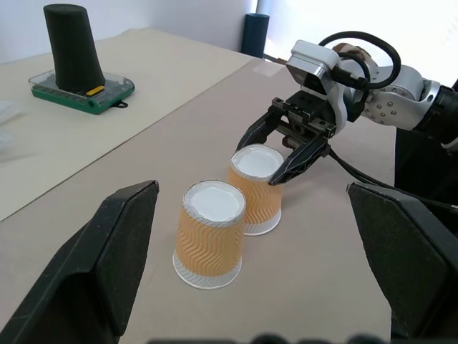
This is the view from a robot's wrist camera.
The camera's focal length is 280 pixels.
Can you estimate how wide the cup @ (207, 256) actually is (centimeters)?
5.5 cm
